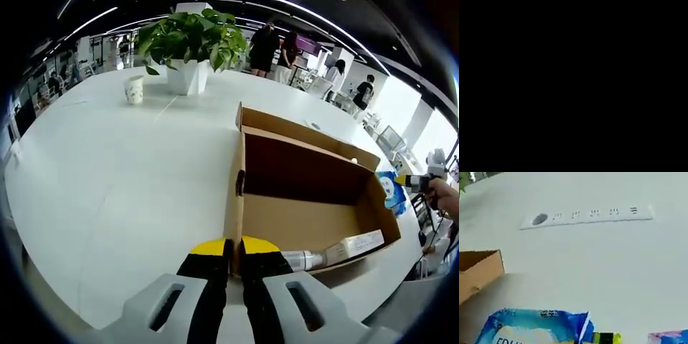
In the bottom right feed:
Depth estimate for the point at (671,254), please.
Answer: The depth is 268mm.
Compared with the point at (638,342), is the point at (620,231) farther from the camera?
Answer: yes
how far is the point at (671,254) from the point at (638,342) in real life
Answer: Around 156mm.
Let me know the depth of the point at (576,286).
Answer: The camera is 268mm from the point at (576,286).
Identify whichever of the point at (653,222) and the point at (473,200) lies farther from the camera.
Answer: Farther: the point at (473,200)
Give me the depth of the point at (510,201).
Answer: 570mm or so.
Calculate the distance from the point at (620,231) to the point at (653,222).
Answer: Roughly 73mm.
